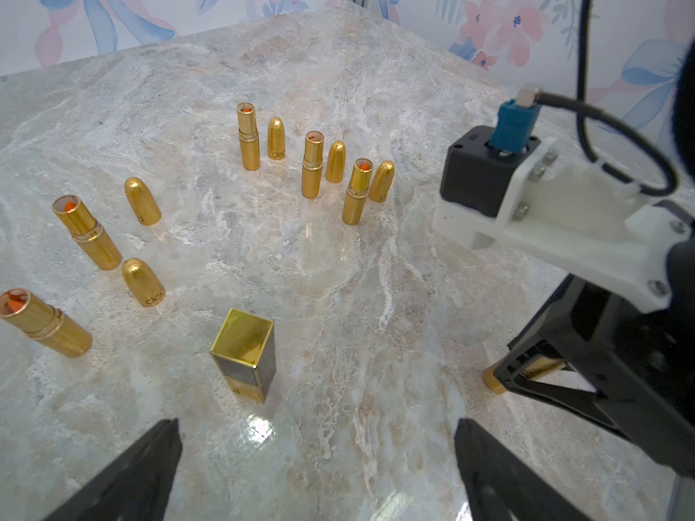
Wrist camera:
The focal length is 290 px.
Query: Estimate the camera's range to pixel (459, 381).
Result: 223mm
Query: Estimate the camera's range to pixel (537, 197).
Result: 137mm
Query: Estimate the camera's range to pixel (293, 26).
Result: 525mm
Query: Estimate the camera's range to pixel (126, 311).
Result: 202mm
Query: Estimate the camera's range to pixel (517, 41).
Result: 538mm
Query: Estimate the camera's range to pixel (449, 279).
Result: 274mm
